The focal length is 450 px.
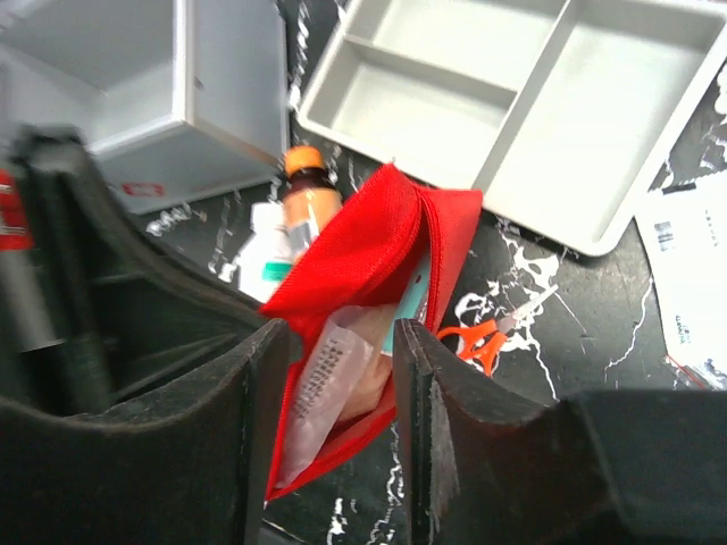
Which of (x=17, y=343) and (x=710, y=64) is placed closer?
(x=17, y=343)

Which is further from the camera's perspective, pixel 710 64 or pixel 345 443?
pixel 710 64

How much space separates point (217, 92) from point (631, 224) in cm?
27.7

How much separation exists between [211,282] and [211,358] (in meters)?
0.029

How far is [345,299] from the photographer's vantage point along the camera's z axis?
0.188 metres

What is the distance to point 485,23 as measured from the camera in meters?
0.312

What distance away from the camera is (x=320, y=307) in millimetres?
187

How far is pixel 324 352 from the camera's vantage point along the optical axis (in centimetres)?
19.4

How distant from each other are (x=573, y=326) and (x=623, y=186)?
8.9 cm

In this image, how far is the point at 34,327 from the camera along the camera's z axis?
0.116 meters

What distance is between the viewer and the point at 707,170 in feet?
0.823

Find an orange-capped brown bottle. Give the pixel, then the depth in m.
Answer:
(301, 187), 0.322 m

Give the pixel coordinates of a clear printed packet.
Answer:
[324,386]

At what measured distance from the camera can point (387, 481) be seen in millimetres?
316

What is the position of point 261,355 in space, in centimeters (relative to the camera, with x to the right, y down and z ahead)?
(-2.7, 2.1, 11.9)

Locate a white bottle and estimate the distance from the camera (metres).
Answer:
(268, 256), 0.330 metres

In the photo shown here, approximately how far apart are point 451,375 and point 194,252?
0.370 meters

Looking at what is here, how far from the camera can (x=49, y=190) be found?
0.111 m

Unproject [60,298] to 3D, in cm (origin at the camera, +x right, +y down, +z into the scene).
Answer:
(-8.1, 0.6, 11.8)

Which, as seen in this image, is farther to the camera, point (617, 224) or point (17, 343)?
point (617, 224)
